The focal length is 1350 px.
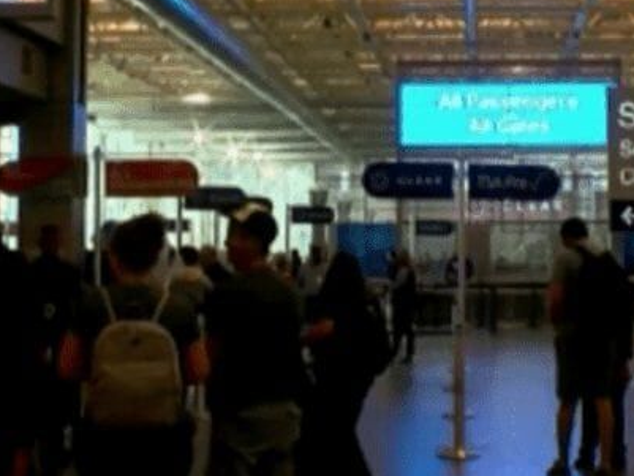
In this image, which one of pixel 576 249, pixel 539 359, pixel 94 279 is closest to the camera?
pixel 576 249

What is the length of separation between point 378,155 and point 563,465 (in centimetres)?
3760

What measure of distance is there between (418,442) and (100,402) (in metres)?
5.89

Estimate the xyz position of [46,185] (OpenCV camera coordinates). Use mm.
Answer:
(-2290, -453, 11893)

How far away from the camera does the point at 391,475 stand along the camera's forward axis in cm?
860

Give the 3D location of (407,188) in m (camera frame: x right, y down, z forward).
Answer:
(0.71, -0.38, 10.61)

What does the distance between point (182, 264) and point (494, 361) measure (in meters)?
7.76

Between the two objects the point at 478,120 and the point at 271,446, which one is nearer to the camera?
the point at 271,446

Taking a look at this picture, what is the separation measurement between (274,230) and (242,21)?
2080 cm

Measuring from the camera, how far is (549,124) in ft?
31.9

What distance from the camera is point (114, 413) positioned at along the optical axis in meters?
4.47

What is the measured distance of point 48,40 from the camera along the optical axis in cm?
1296

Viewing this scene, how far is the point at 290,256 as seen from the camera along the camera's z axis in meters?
15.4

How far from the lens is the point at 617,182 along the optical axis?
9.13 meters

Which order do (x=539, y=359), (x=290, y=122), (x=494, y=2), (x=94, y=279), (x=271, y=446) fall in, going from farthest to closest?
1. (x=290, y=122)
2. (x=494, y=2)
3. (x=539, y=359)
4. (x=94, y=279)
5. (x=271, y=446)

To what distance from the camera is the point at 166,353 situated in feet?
14.7

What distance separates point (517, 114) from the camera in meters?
9.68

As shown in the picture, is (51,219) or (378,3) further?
(378,3)

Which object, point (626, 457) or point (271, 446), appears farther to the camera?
point (626, 457)

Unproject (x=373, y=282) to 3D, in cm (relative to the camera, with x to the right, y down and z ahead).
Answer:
(87, 67, 2067)

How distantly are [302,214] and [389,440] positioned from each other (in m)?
12.9

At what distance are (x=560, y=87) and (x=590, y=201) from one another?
1850 cm

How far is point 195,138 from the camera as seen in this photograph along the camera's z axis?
40.6 meters
